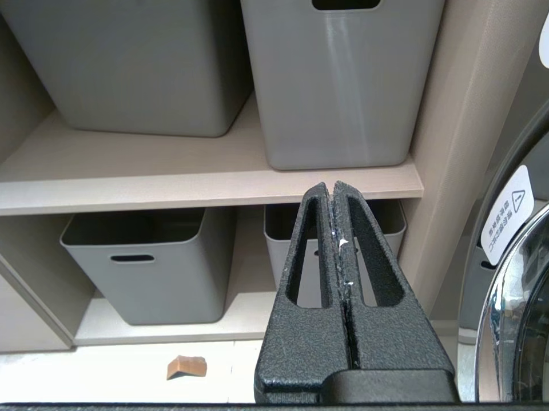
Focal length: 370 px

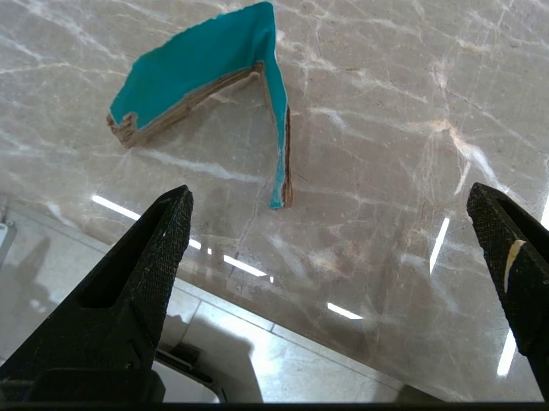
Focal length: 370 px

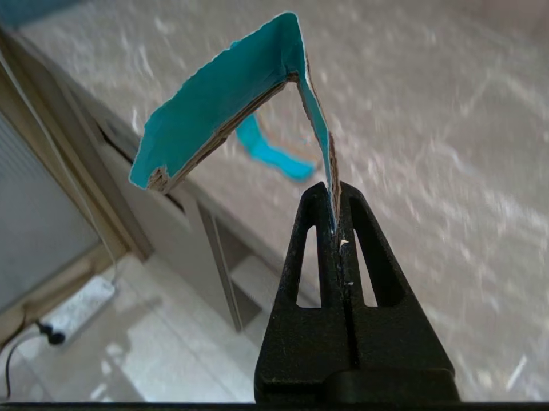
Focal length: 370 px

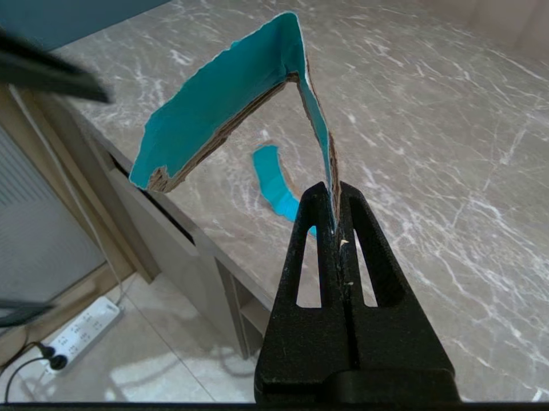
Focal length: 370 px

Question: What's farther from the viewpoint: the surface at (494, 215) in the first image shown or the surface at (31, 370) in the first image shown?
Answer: The surface at (31, 370) in the first image shown.

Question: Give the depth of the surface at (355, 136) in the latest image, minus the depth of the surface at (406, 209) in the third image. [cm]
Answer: 6.3 centimeters.

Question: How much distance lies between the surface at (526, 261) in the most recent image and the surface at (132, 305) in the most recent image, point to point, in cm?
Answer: 112.3 centimeters.

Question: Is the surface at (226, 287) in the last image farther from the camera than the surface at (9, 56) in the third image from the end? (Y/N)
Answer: Y.

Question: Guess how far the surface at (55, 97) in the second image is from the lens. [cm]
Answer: 16.8 centimeters.

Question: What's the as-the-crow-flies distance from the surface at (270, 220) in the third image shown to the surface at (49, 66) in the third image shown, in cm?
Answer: 36.9 centimeters.

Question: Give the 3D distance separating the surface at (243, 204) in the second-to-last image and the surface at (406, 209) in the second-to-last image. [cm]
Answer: 15.7 centimeters.

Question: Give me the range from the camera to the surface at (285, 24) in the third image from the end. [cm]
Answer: 17.4 centimeters.

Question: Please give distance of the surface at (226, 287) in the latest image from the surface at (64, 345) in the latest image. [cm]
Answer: 73.3 centimeters.

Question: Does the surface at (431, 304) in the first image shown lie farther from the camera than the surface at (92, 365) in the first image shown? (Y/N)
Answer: N.

